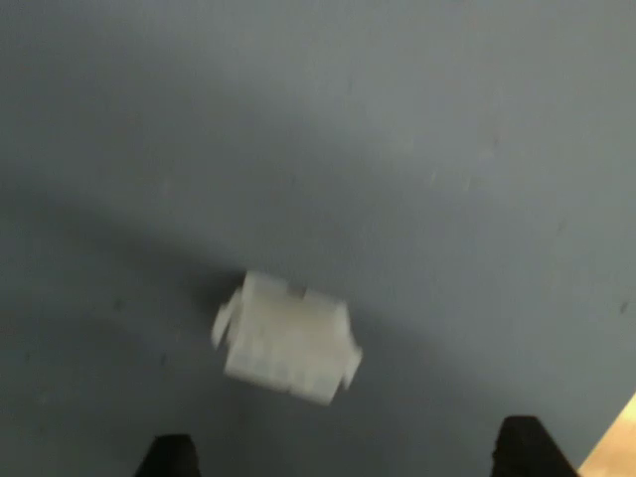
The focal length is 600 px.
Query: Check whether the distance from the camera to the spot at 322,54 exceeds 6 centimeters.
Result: yes
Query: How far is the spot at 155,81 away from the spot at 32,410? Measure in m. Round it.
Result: Somewhere around 0.09 meters.
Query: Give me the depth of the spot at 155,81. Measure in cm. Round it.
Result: I'd estimate 13 centimeters.
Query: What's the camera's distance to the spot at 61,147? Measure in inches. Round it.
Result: About 5 inches.
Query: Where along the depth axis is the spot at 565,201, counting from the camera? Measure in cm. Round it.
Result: I'd estimate 14 centimeters.
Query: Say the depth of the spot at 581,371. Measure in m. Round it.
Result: Around 0.15 meters.
